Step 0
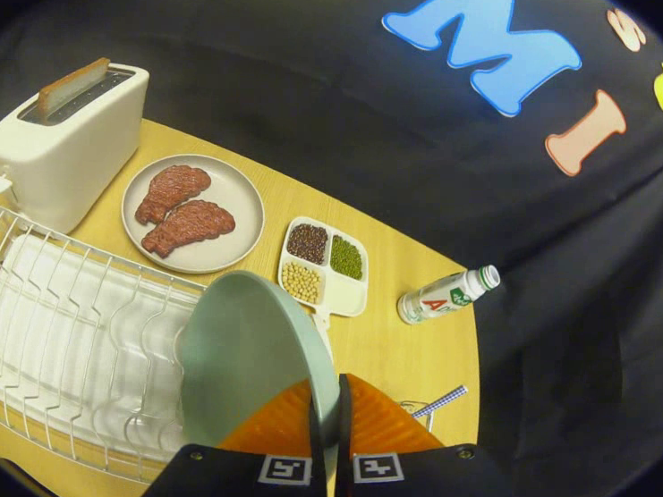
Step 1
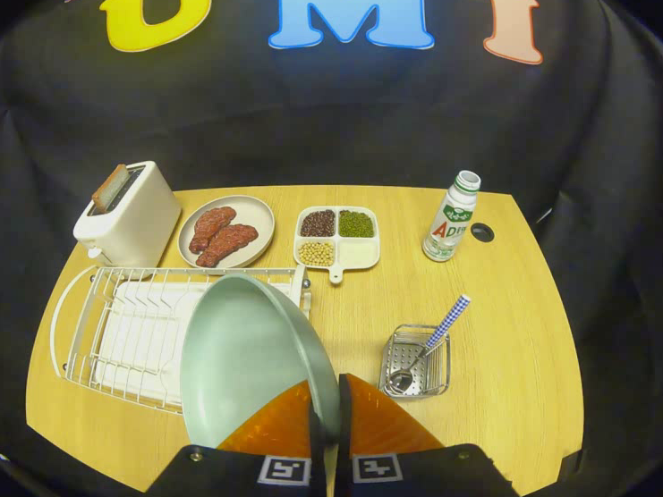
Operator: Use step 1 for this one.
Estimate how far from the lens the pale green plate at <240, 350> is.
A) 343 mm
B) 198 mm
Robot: B
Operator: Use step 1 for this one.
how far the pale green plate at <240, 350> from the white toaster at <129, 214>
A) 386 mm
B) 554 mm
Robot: A
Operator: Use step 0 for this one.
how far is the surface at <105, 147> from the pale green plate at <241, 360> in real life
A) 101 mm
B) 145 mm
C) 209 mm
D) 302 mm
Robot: D
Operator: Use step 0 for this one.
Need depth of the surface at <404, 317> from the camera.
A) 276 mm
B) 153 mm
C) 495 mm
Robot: C
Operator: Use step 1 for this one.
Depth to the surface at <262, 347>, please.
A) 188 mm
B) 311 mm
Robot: A
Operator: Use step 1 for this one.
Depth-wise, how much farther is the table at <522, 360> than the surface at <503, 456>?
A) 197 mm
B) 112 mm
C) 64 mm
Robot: B
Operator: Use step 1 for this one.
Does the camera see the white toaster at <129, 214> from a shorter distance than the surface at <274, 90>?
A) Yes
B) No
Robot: A
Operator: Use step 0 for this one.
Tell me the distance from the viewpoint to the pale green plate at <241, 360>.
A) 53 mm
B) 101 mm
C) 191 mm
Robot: C
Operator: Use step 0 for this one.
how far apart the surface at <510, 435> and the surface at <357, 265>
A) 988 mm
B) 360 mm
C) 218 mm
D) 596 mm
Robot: A
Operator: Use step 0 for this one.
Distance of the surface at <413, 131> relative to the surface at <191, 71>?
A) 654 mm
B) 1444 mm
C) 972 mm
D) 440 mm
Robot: D
